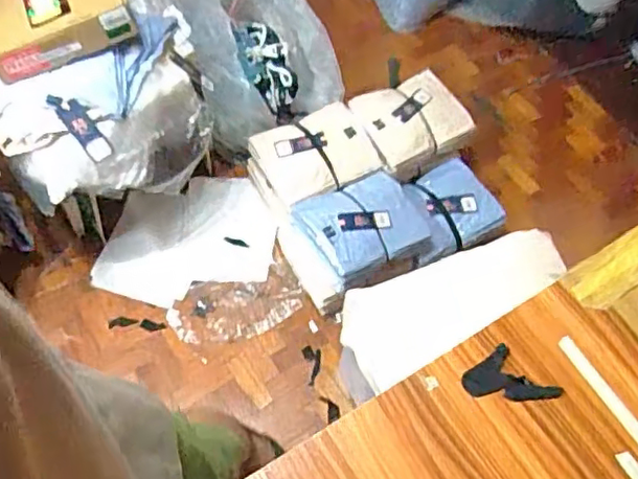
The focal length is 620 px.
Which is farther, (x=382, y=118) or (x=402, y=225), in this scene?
(x=382, y=118)

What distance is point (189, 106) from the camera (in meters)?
1.25

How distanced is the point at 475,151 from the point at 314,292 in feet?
2.17

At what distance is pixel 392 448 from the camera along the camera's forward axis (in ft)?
1.59

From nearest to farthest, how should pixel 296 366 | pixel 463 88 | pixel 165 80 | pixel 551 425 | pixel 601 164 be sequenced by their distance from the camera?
1. pixel 551 425
2. pixel 165 80
3. pixel 296 366
4. pixel 601 164
5. pixel 463 88

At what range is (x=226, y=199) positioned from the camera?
1555mm

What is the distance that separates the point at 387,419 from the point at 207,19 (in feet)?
3.79

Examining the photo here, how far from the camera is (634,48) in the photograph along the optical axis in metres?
1.78

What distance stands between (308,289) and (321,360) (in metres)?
0.17

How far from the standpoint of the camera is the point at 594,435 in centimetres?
49.1

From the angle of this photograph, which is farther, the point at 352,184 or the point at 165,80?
the point at 352,184

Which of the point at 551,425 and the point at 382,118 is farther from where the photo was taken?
the point at 382,118

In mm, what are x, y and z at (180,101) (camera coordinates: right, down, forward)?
(-278, -276, 1248)

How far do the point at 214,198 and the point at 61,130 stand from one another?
481 millimetres

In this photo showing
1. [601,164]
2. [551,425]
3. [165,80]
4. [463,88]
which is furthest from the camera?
[463,88]

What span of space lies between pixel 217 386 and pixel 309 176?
0.51m

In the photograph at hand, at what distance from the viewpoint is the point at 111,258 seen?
1.46 metres

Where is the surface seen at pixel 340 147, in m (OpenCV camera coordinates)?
(0.050, -0.214, 1.454)

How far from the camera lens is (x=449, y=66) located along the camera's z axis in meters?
1.83

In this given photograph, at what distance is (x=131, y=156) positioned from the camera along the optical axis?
3.926 ft

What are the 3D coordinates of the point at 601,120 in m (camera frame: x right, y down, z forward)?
(0.772, -0.324, 1.696)

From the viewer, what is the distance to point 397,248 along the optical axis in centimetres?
134.2

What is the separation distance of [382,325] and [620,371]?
0.61m
